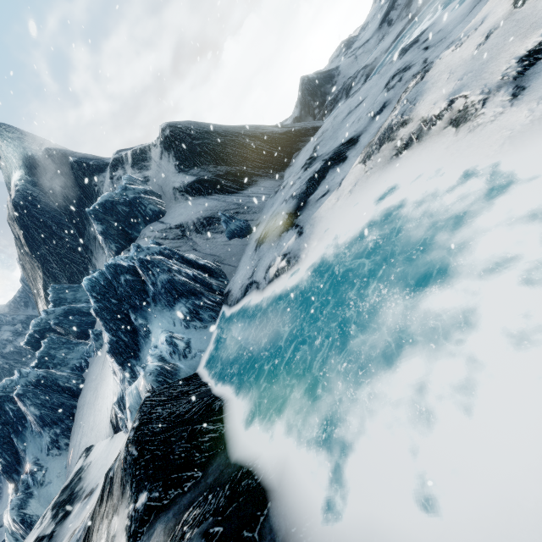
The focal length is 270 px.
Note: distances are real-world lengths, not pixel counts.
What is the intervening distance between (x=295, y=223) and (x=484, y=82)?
236 inches

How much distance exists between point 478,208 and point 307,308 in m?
3.72

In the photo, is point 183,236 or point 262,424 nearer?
point 262,424

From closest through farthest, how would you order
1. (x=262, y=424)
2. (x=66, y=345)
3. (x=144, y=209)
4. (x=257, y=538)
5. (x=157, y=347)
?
(x=257, y=538) < (x=262, y=424) < (x=157, y=347) < (x=144, y=209) < (x=66, y=345)

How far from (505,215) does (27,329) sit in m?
77.2

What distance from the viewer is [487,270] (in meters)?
3.35

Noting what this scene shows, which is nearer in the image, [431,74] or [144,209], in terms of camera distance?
[431,74]

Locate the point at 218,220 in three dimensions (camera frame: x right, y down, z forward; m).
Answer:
(-3.41, -3.25, 17.47)

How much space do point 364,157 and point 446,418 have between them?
7.42m

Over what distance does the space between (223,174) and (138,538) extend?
19.8 meters

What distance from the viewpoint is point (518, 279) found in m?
2.98

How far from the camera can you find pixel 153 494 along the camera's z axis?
4844mm

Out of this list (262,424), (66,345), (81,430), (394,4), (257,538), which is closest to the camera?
(257,538)

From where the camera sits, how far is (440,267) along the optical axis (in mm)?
3967

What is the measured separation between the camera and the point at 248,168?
20.4m

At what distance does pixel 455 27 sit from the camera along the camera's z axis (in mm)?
8969

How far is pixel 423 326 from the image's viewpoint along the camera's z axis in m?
3.61

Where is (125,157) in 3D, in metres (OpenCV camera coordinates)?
(-15.01, -11.78, 28.02)

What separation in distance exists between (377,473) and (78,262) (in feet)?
118

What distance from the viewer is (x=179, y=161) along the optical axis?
22266 mm

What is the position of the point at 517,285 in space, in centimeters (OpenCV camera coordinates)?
(269, 16, 296)

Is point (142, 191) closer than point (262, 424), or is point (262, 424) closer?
point (262, 424)

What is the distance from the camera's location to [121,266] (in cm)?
1501
